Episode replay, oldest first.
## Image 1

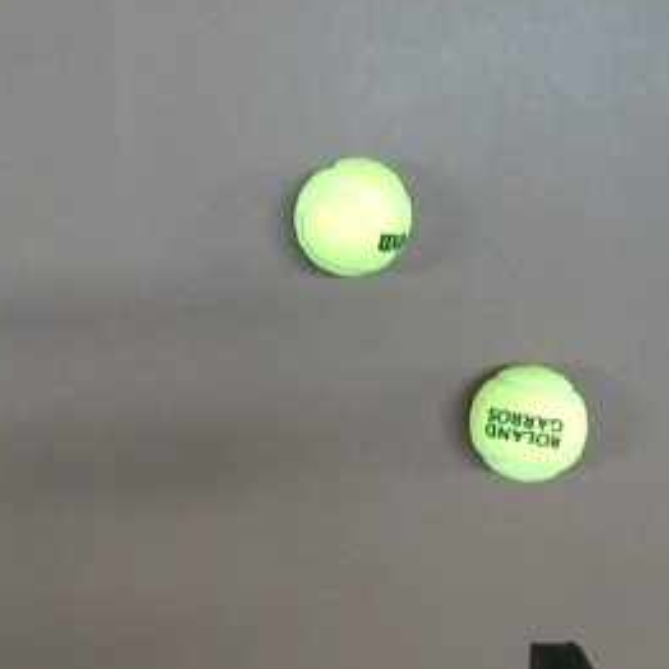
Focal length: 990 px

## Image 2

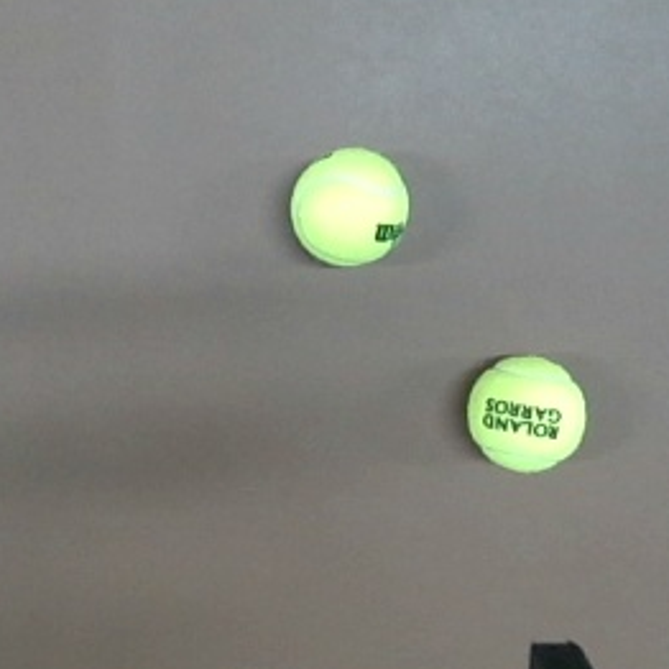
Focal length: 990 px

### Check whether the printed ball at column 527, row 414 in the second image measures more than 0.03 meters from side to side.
yep

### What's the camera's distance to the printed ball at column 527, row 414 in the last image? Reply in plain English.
It's roughly 0.561 meters from the lens.

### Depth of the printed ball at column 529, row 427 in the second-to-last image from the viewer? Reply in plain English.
Estimated at 0.563 meters.

